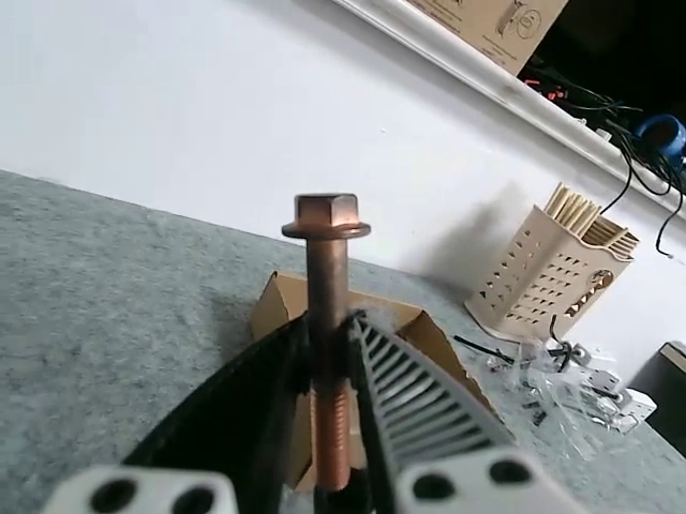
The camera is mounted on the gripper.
The white wall at (162,96) is how far from the cream perforated holder at (552,274)? Roughly 0.458m.
Need the farther of the white wall at (162,96) and the spot at (417,196) from the camera. The spot at (417,196).
Depth of the bolt at (327,268) from the viewer? Roughly 0.109m.
Which of the spot at (223,343) and the spot at (602,381) is at the greater distance from the camera? The spot at (602,381).
How far off is the cream perforated holder at (552,274) from whoever took this picture? Roughly 0.571m.
Let me know the depth of the spot at (397,201). Roughly 0.574m.
How far is the spot at (521,132) from me, looking through this camera? Roughly 0.590m.
Judge whether the spot at (636,213) lies more than 1.9m away from the camera. No.
